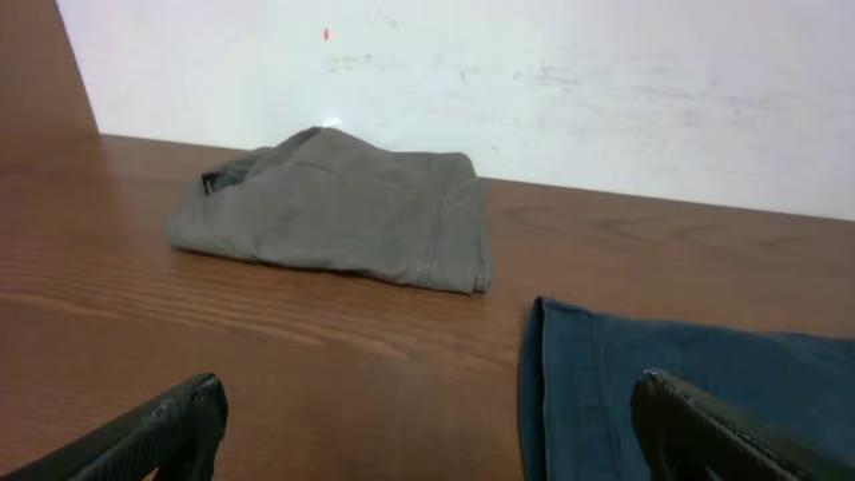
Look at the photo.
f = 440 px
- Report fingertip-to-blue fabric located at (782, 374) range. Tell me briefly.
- 34.4cm, roughly.
